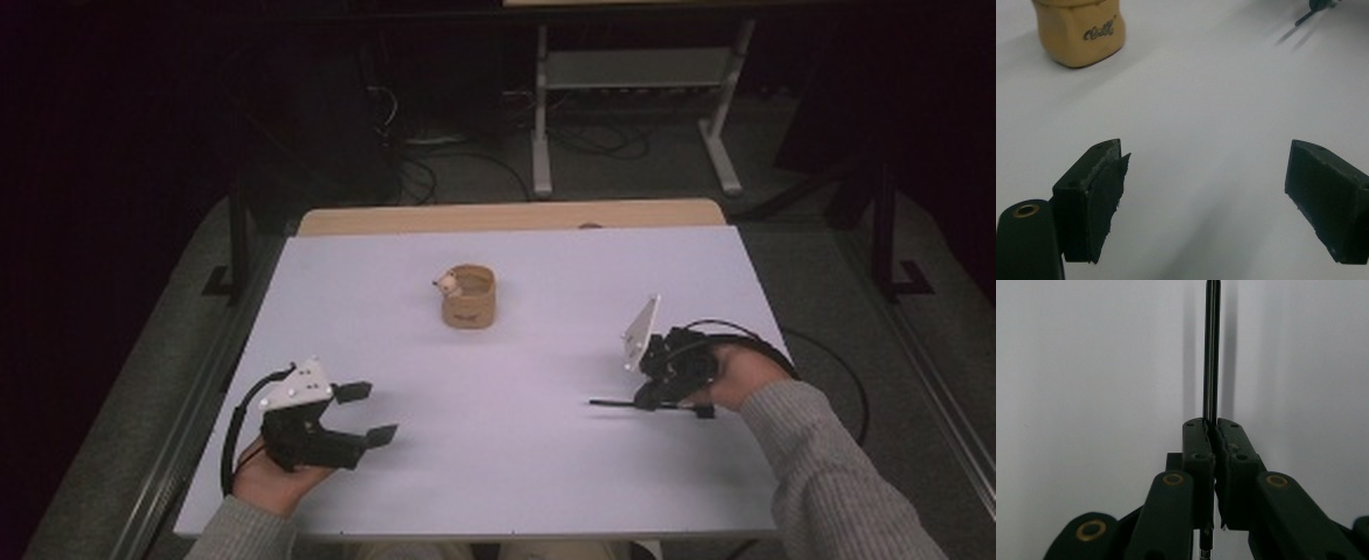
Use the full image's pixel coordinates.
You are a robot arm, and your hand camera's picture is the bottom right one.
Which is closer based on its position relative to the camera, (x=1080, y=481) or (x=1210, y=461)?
(x=1210, y=461)

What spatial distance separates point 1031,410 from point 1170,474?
4.22 inches

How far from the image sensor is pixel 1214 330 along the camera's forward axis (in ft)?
0.317

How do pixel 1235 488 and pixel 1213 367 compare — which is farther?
pixel 1213 367

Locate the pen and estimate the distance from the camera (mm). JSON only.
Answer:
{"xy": [1212, 350], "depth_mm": 99}

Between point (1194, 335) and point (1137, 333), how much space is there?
1.22 inches

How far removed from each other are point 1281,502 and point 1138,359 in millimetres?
103

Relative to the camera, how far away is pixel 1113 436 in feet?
0.459

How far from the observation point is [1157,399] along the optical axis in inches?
5.43

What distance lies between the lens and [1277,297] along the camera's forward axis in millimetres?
132

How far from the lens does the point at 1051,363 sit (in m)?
0.141

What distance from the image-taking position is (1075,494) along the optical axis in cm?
14.2

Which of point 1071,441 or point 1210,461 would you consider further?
point 1071,441

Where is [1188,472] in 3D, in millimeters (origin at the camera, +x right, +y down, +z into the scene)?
(2, 17, 81)

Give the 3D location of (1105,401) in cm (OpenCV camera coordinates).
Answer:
(-4.2, -1.1, 13.9)

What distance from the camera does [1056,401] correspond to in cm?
14.1

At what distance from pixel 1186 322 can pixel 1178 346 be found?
1.4 centimetres

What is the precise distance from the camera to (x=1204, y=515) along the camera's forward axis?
81mm
